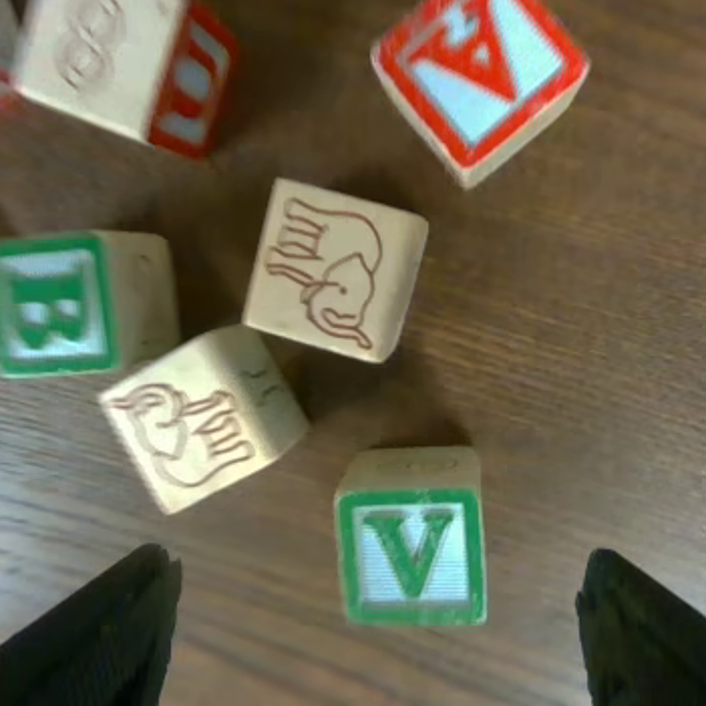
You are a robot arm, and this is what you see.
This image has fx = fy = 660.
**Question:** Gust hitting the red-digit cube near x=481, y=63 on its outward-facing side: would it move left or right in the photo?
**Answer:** Left.

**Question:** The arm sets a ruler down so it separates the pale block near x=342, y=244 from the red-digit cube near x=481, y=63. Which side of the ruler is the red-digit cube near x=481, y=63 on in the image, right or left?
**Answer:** Right.

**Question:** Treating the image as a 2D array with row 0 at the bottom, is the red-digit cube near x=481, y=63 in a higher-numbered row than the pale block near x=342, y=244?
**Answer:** Yes.

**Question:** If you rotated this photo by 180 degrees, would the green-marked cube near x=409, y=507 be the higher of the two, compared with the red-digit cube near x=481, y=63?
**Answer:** Yes.

